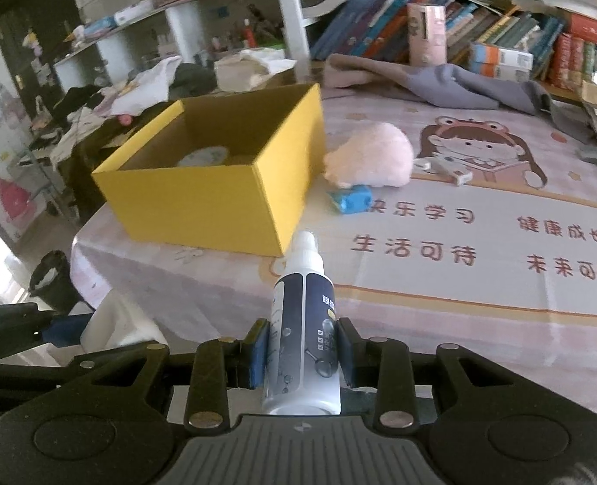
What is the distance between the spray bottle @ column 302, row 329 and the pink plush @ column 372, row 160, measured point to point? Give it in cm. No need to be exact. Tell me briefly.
roughly 27 cm
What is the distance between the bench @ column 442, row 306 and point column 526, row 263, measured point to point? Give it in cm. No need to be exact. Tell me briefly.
roughly 12 cm
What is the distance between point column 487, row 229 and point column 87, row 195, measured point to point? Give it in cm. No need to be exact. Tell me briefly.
roughly 94 cm
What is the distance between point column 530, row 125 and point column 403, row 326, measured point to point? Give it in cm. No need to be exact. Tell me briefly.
roughly 51 cm
